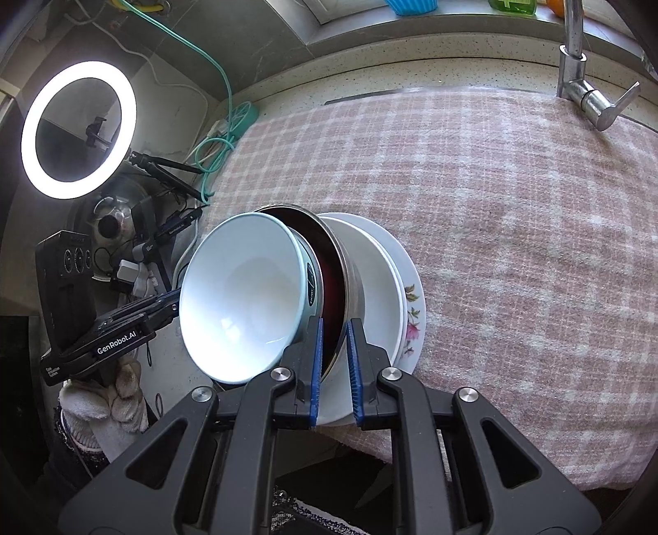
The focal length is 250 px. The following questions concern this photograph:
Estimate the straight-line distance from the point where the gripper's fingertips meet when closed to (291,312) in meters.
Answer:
0.032

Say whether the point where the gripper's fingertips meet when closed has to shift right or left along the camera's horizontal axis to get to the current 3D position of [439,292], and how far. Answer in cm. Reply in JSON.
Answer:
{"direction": "right", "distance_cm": 9.2}

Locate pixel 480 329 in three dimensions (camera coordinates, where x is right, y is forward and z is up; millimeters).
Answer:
(123, 177, -57)

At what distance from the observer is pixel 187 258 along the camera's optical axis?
0.469m

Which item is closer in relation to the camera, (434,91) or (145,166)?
(434,91)

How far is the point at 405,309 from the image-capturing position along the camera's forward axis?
17.1cm

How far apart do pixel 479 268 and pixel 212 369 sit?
21.6 centimetres

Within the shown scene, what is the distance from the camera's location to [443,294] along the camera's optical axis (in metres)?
0.200

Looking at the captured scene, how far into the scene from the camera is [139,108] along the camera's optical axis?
40.7 cm

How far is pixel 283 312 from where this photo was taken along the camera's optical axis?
0.500 ft

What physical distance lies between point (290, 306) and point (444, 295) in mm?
130

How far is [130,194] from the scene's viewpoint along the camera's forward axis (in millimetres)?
574

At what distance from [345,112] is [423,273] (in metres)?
0.261

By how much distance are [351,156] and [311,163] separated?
0.061 meters

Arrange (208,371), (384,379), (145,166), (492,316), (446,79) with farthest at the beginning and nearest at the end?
(145,166), (446,79), (492,316), (208,371), (384,379)

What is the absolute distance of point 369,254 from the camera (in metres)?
0.193

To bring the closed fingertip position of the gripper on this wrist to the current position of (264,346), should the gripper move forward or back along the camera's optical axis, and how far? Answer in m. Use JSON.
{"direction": "forward", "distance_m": 0.019}

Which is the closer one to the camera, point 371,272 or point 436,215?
point 371,272

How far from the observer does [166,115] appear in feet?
1.570

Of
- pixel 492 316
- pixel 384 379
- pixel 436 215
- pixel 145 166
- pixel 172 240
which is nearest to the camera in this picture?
pixel 384 379

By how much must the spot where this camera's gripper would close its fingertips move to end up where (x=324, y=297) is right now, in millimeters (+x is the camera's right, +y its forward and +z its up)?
(-4, 9, 16)

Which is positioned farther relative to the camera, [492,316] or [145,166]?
[145,166]

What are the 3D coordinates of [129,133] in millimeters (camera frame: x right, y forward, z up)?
(-393, 333, 247)

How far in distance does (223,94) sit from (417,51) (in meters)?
0.530

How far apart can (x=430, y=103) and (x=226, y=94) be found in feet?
1.899

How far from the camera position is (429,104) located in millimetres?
259

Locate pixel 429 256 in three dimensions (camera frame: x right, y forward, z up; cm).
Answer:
(8.8, 21.5, 0.3)
